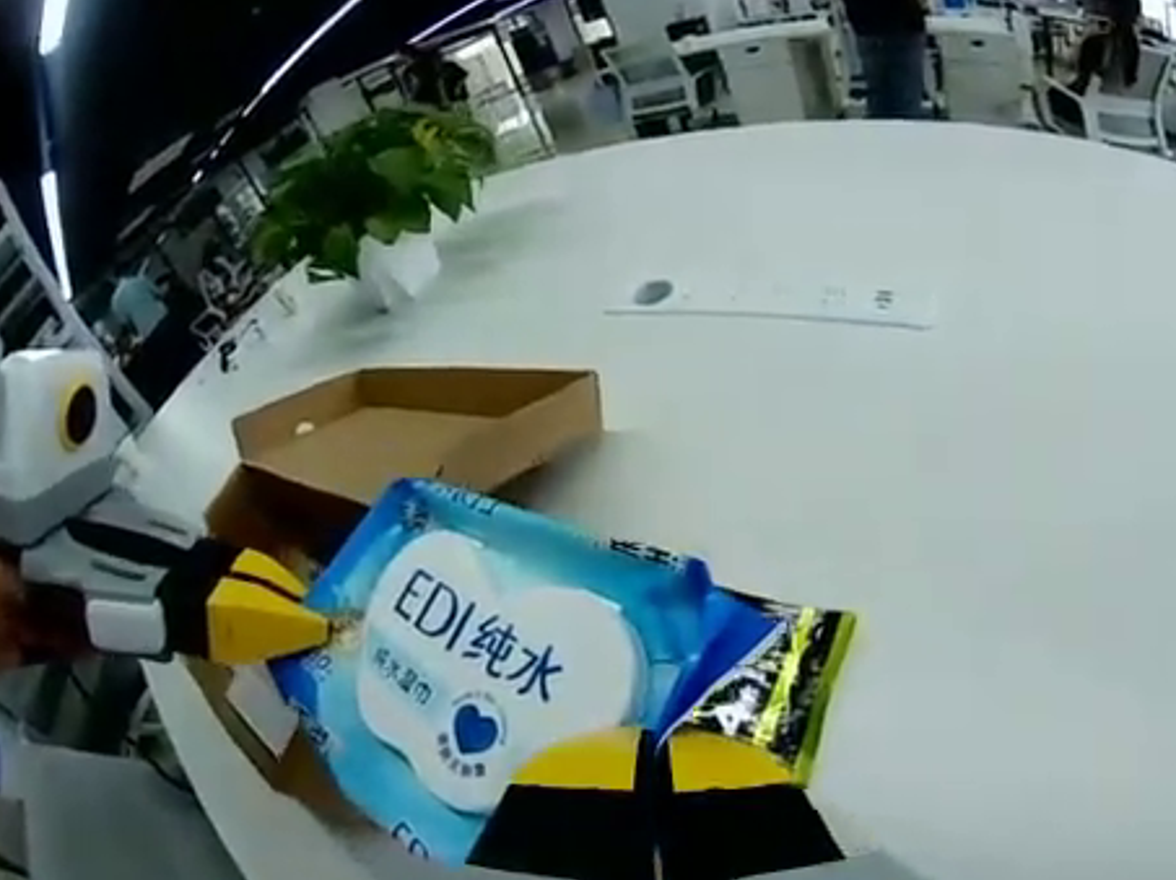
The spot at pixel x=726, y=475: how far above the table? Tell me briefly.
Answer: Its height is 0.0 cm.
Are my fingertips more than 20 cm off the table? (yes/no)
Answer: no
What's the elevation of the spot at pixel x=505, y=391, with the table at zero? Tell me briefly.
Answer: Its height is 3.4 cm.
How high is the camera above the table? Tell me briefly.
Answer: The camera is at 24.6 cm.
